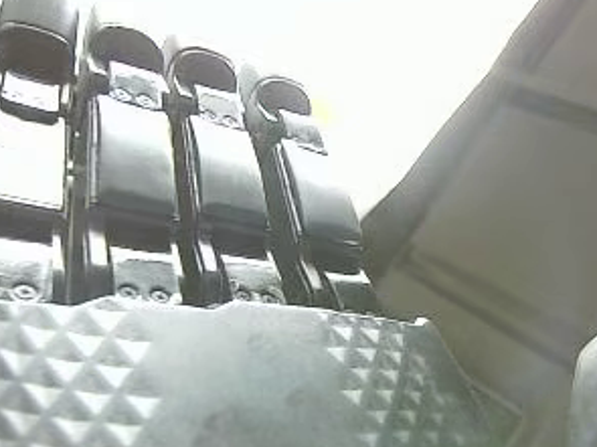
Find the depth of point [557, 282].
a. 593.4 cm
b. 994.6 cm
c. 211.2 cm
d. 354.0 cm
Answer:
c
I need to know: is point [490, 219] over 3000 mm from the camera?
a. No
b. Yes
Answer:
a
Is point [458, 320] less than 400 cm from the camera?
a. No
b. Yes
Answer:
b
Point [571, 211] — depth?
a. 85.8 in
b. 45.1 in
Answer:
a
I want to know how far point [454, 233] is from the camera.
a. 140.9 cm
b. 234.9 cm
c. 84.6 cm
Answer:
b
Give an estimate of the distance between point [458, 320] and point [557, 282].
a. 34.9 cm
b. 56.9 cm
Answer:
a
